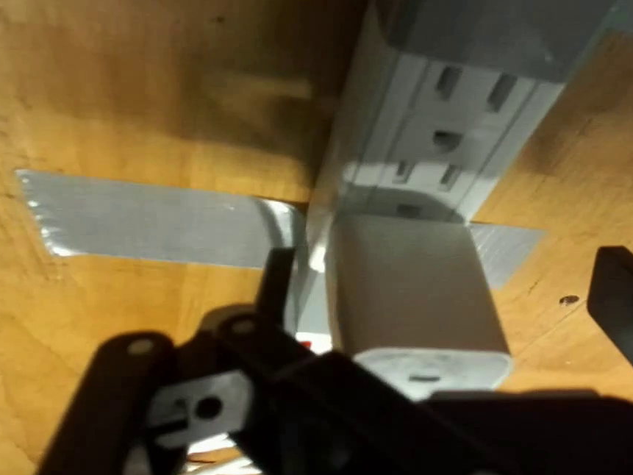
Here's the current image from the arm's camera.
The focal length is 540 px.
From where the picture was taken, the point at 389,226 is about 15.0cm away.
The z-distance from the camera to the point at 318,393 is 8.7cm.
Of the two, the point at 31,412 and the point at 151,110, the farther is the point at 31,412.
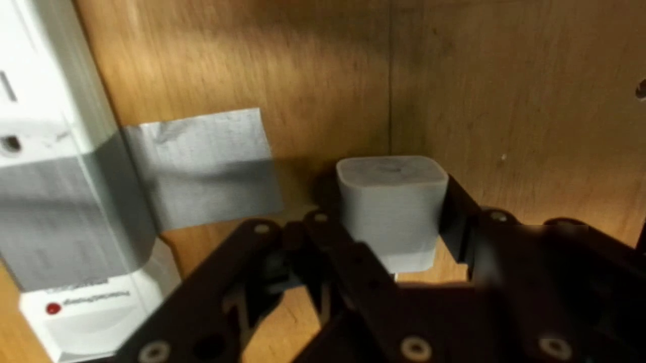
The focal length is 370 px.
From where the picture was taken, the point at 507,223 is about 12.3cm away.
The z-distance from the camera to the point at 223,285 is 9.2cm.
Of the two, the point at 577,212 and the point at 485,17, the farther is the point at 577,212.
